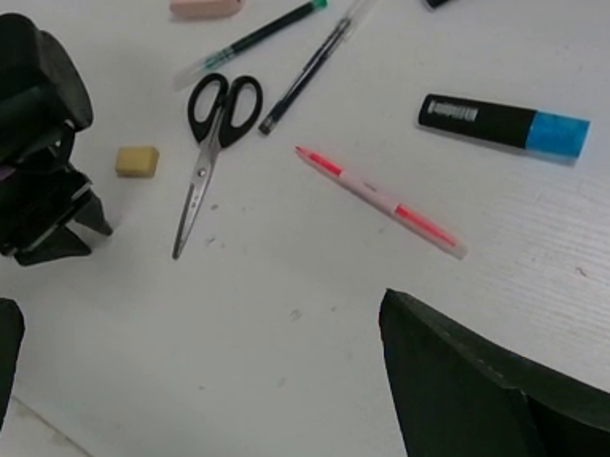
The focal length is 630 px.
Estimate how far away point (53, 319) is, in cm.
51.1
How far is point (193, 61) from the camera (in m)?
0.540
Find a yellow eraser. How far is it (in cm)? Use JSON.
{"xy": [134, 160], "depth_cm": 51.7}
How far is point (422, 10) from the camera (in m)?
0.474
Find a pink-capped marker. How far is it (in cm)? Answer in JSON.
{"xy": [351, 182], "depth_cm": 44.3}
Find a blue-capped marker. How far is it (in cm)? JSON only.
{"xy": [510, 126], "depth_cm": 40.5}
